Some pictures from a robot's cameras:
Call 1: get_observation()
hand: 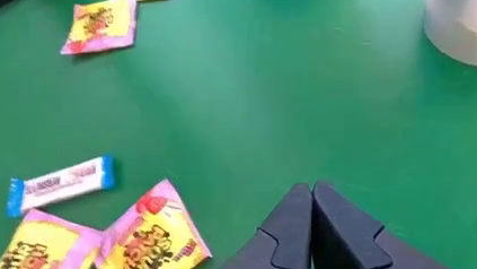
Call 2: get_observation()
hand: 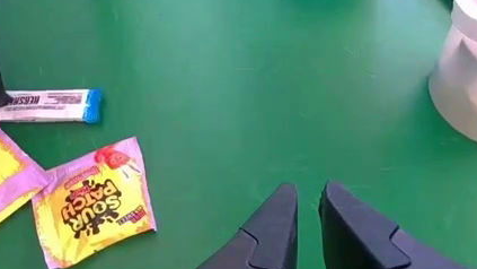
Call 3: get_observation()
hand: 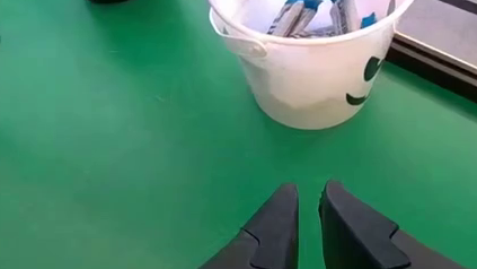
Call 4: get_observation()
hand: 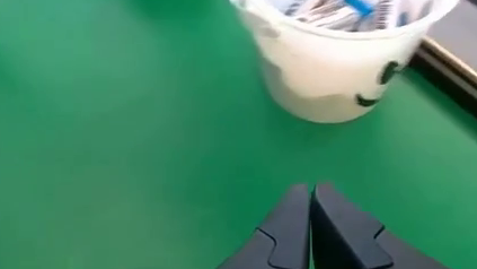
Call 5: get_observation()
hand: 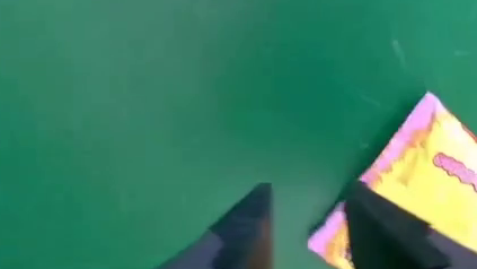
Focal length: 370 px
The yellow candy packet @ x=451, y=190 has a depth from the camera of 140 mm.
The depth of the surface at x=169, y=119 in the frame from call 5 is 149 mm.
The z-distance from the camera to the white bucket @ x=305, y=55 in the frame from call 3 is 219 mm.
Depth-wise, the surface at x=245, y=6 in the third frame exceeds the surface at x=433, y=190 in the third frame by 40 mm.
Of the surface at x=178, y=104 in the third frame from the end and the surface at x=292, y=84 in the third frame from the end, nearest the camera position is the surface at x=292, y=84 in the third frame from the end.
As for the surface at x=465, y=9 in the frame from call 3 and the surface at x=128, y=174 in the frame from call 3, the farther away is the surface at x=465, y=9 in the frame from call 3.
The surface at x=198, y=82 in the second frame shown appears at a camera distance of 334 mm.
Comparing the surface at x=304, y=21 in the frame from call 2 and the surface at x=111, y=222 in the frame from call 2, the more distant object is the surface at x=304, y=21 in the frame from call 2.
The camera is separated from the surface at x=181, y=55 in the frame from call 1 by 394 mm.
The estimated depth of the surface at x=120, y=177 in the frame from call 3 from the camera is 315 mm.
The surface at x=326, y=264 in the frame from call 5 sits 156 mm from the camera.
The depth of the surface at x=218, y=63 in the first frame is 375 mm.
